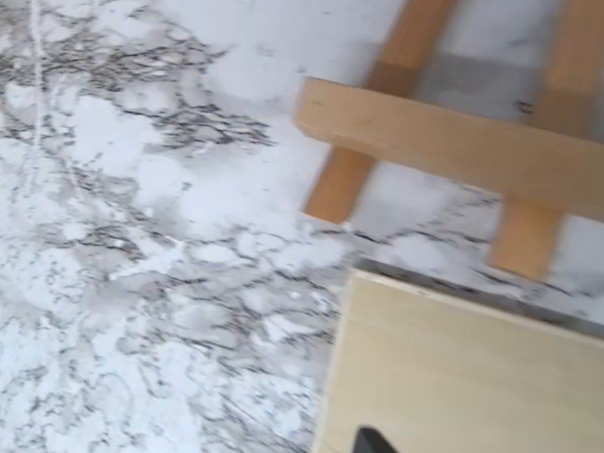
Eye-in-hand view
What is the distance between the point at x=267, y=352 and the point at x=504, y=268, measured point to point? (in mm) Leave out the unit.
108
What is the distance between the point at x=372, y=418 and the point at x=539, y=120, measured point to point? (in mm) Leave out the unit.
136
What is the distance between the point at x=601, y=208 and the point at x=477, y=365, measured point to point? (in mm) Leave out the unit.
81
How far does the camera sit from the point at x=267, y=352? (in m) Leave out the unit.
0.277
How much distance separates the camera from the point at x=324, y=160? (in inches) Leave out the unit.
11.2
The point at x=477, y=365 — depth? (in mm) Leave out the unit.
258
